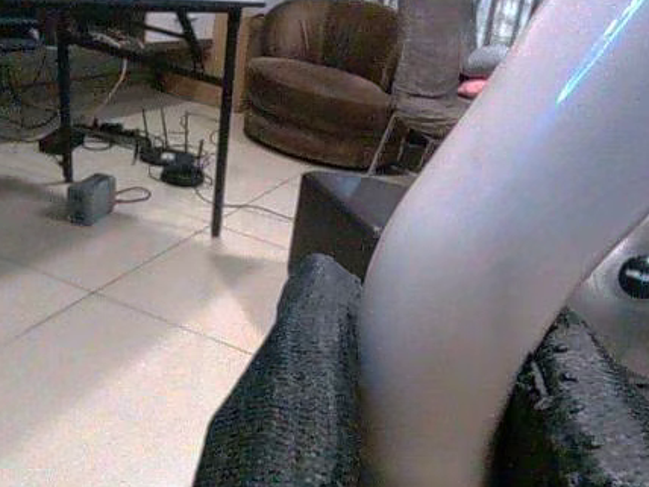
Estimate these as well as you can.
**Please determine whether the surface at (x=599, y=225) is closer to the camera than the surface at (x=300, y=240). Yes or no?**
yes

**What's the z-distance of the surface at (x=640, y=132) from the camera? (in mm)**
approximately 60 mm

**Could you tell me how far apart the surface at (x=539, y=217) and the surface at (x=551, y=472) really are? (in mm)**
approximately 26 mm

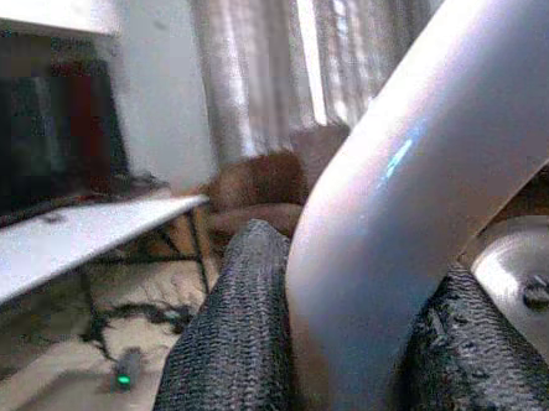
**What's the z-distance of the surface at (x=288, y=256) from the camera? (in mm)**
approximately 76 mm

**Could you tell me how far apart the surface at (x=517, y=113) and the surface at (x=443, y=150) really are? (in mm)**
approximately 10 mm

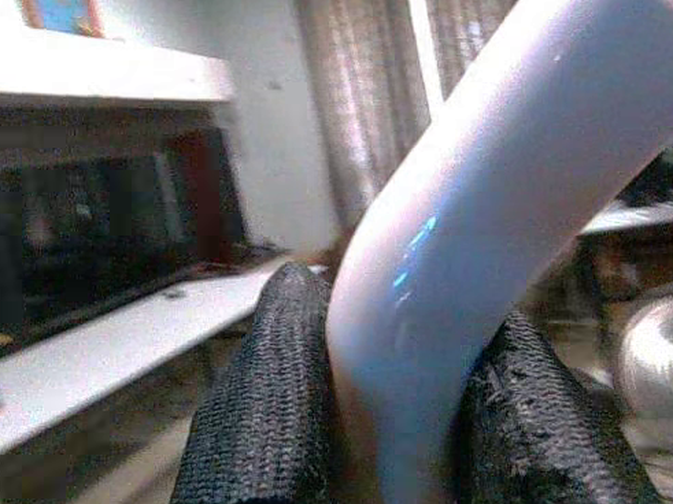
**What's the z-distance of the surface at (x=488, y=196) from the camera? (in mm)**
approximately 63 mm

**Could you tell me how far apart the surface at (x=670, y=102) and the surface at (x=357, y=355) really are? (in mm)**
approximately 46 mm

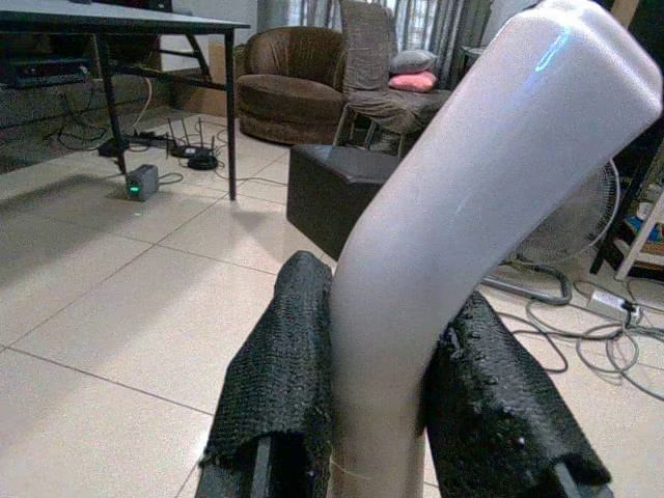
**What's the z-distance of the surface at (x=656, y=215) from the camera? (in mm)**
approximately 1272 mm

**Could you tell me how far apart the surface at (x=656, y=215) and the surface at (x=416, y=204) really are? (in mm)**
approximately 1554 mm

